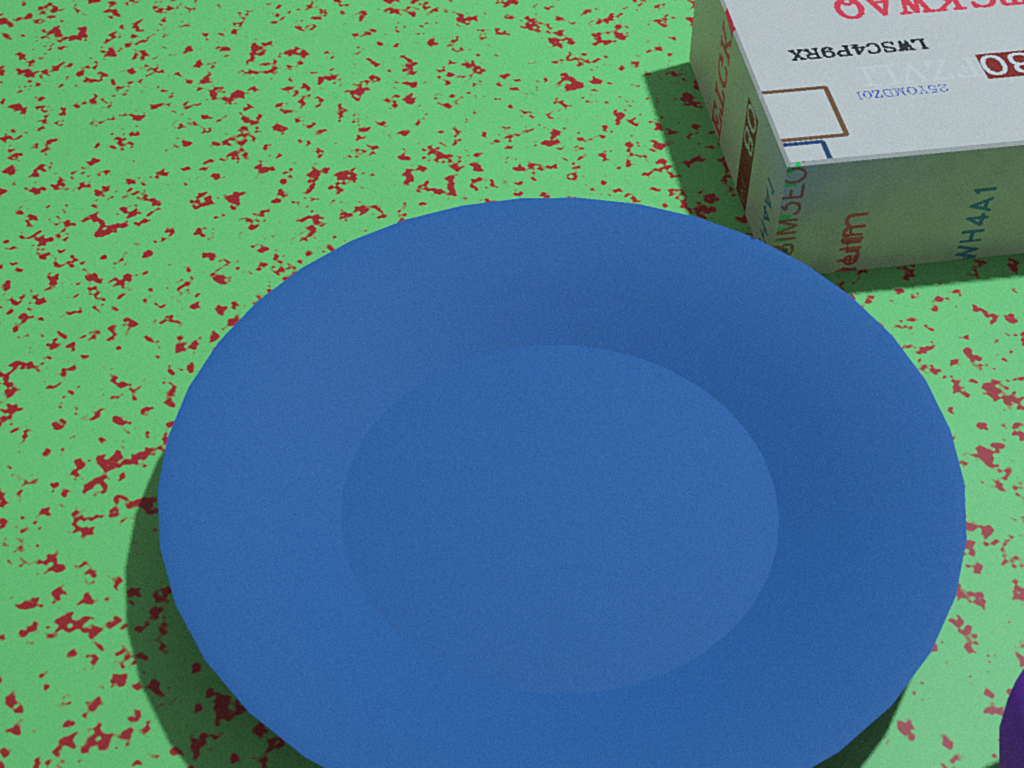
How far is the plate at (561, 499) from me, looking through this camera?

35.1 cm.

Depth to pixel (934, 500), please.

33.3 cm.

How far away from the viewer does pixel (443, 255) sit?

38.9 cm.

